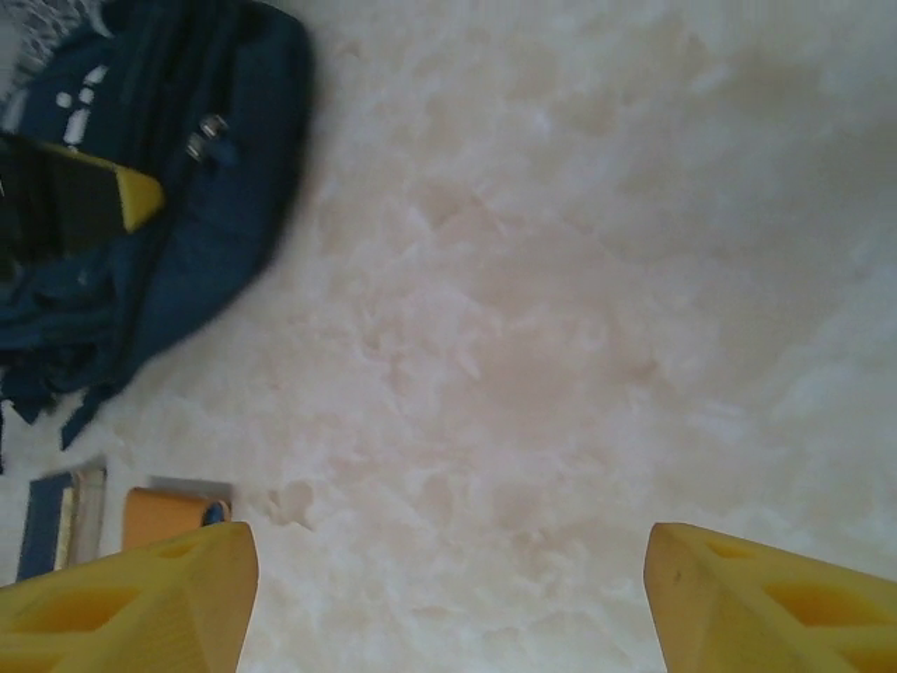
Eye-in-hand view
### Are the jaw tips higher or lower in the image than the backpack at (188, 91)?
lower

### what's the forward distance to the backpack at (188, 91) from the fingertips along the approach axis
32.3 cm

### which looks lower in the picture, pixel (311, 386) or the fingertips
the fingertips

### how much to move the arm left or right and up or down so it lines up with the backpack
16.9 cm left, then 6.5 cm up

